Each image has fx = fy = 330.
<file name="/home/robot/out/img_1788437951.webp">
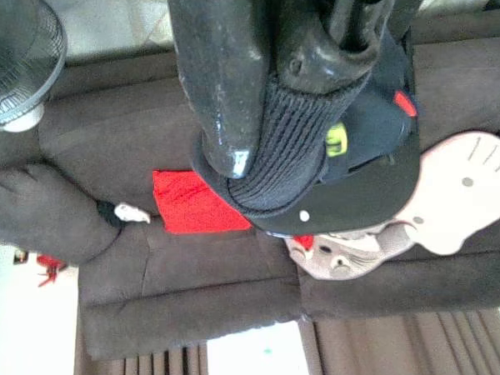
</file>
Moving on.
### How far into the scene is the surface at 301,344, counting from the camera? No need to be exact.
about 146cm

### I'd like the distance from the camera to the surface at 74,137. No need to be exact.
about 90cm

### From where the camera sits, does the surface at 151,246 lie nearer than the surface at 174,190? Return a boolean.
false

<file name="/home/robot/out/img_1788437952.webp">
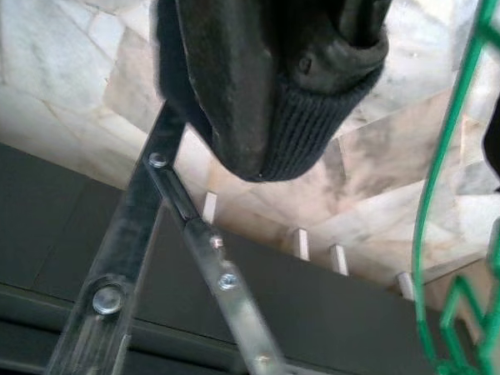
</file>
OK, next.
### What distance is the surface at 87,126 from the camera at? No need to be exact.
about 100cm

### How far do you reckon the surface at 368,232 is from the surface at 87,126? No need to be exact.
about 106cm

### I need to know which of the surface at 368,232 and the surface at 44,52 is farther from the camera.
the surface at 368,232

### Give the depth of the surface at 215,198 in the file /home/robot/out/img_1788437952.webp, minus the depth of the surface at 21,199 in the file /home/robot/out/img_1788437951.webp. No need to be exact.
29cm

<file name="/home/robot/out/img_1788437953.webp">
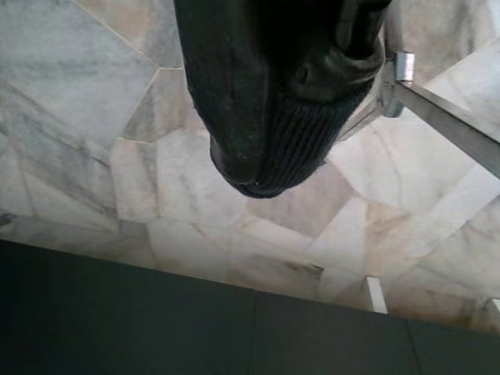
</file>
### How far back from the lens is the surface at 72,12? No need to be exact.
about 72cm

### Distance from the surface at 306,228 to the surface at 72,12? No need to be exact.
about 76cm

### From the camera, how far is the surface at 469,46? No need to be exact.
about 67cm

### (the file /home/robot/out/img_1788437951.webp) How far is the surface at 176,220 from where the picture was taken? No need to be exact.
about 111cm

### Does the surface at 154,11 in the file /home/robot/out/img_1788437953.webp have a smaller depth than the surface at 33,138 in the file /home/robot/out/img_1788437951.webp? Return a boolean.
true

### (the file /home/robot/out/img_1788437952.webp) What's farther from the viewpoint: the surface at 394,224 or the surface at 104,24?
the surface at 394,224

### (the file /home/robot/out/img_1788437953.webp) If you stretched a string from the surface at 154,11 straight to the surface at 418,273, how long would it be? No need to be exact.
about 99cm

